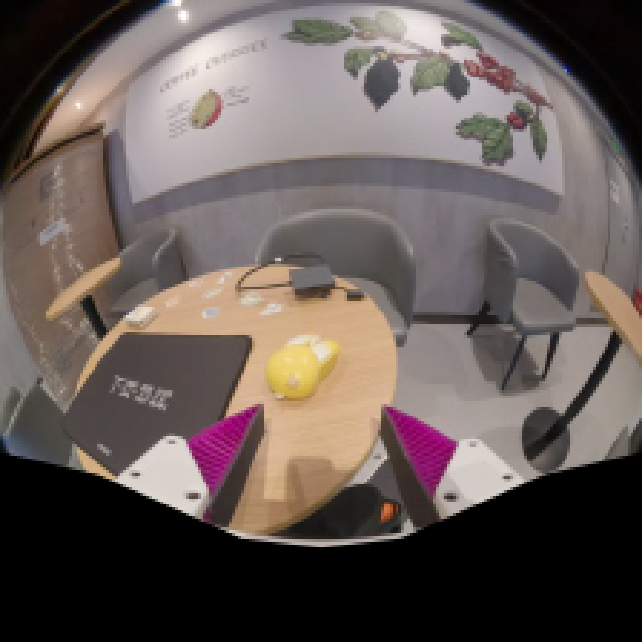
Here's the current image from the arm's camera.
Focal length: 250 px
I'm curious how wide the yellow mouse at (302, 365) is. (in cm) roughly 5.6 cm
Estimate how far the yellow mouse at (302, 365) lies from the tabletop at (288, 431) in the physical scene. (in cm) That's roughly 7.4 cm.
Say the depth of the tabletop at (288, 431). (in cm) Maybe 24.2 cm.
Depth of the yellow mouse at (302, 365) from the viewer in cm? That's 27.4 cm.
